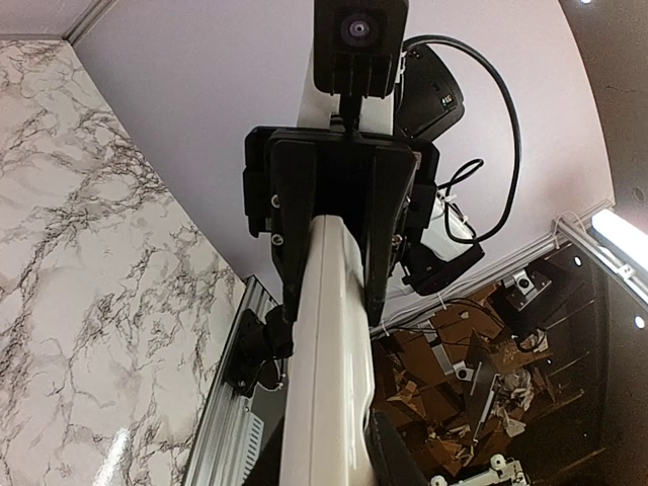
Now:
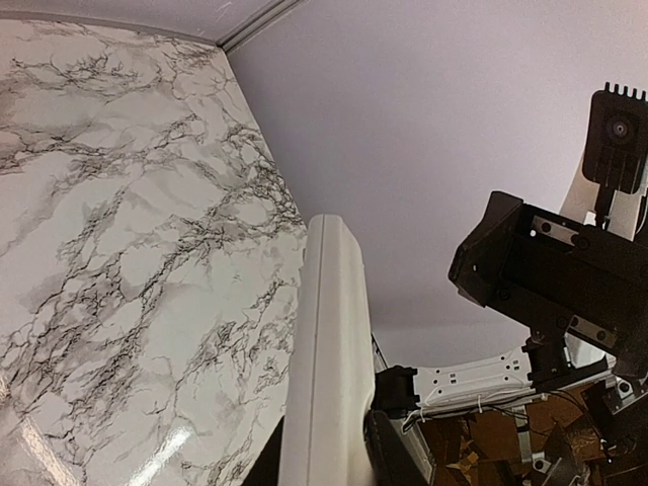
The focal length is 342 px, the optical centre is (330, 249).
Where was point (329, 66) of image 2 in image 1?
[168, 35]
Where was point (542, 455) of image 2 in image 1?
[462, 364]
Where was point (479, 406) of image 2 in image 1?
[384, 330]
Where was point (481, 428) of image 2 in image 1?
[411, 357]
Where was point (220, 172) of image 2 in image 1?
[76, 158]
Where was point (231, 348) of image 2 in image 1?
[114, 319]
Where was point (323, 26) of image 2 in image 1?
out of view
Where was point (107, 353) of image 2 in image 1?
[1, 346]
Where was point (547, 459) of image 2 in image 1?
[468, 366]
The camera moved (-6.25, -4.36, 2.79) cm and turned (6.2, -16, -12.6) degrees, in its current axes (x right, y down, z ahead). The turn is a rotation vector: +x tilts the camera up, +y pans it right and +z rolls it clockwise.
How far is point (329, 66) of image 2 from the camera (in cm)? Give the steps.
Match in image 1: (168, 35)
Lens distortion: too large to triangulate
Depth ≈ 62.0 cm
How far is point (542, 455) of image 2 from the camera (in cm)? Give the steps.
Match in image 1: (462, 364)
Lens distortion: too large to triangulate
Depth ≈ 66.8 cm
